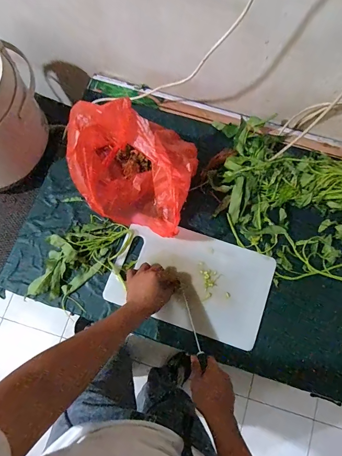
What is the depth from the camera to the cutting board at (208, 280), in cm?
71.6
